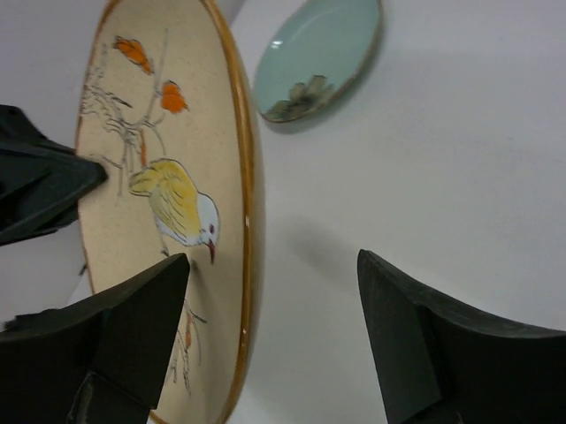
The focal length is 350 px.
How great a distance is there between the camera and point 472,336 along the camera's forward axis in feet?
0.198

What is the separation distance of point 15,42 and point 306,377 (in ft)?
2.144

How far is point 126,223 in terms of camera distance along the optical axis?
0.659ft

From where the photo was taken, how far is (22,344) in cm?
5.7

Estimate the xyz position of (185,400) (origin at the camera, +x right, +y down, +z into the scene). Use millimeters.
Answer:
(-41, 77, 144)

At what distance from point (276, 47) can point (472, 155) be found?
1.102 ft

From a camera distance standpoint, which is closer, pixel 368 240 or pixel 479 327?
pixel 479 327

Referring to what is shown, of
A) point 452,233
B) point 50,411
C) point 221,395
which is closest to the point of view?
point 50,411

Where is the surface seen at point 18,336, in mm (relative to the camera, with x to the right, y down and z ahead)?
(-48, 22, 62)

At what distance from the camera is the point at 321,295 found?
12.84 inches

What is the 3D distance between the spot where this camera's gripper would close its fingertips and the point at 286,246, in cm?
23.0

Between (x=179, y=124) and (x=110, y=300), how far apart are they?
87mm

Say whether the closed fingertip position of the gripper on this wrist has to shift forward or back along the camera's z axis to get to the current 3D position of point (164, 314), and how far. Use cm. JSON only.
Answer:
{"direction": "back", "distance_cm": 3.1}

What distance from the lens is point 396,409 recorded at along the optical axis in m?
0.099

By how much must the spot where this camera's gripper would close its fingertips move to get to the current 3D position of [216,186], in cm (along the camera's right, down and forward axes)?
(-2.1, -3.0, -1.7)

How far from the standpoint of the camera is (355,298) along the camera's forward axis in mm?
301

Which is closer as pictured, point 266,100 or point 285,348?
point 285,348

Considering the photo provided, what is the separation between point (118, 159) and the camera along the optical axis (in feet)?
0.671

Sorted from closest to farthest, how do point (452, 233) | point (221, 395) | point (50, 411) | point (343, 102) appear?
point (50, 411)
point (221, 395)
point (452, 233)
point (343, 102)

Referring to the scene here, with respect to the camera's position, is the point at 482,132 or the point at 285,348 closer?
the point at 482,132

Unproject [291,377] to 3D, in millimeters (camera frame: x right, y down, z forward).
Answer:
(6, 149, 317)

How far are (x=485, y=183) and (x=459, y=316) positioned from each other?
0.219m

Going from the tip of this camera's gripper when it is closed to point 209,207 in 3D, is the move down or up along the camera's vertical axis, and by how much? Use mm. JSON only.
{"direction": "up", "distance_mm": 22}

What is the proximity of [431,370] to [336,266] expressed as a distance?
0.252 meters

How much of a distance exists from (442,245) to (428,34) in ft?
0.710

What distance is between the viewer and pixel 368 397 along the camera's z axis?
26.4 cm

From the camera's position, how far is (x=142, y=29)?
0.160 meters
